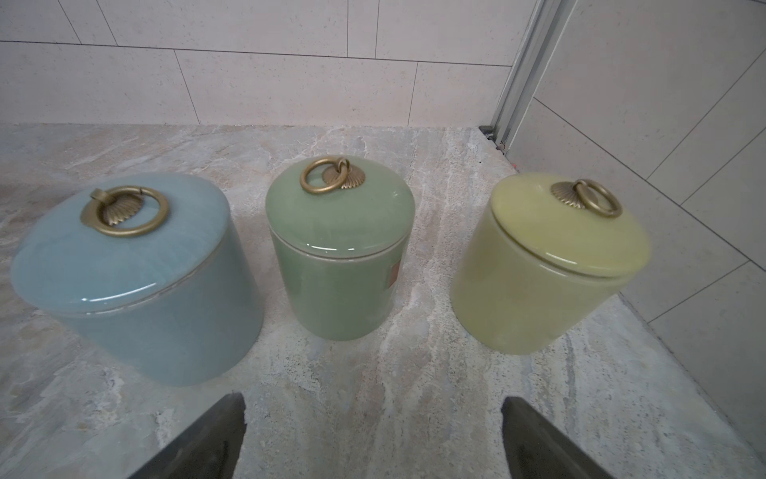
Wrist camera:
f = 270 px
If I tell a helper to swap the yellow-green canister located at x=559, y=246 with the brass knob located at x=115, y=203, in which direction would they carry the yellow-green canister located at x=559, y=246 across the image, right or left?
Left.
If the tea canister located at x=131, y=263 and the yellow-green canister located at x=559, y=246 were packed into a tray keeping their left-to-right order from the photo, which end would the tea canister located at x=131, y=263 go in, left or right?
Left.
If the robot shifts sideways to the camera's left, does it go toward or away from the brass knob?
Toward.
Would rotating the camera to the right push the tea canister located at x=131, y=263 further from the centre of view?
Yes.
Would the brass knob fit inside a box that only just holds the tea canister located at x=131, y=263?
Yes.
